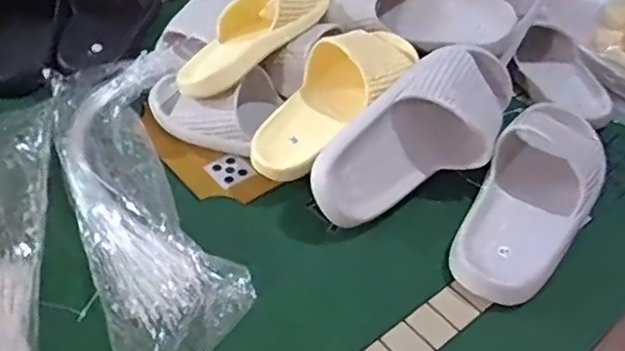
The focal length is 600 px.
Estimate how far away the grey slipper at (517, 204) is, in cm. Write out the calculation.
Edges: (571, 112), (488, 300)
True span across the view ≈ 21.5 cm
Span in the image = sqrt((571 - 488)^2 + (300 - 112)^2) = 206 px
Depth = focal length * true span / span in the image = 600 * 21.5 / 206 = 62.6 cm
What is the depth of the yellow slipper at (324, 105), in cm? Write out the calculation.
Edges: (389, 32), (256, 170)
True span across the view ≈ 21.3 cm
Span in the image = sqrt((389 - 256)^2 + (170 - 32)^2) = 192 px
Depth = focal length * true span / span in the image = 600 * 21.3 / 192 = 66.6 cm
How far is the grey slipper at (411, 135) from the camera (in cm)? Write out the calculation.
Edges: (332, 223), (504, 66)
True span across the view ≈ 24.8 cm
Span in the image = sqrt((504 - 332)^2 + (223 - 66)^2) = 233 px
Depth = focal length * true span / span in the image = 600 * 24.8 / 233 = 63.9 cm
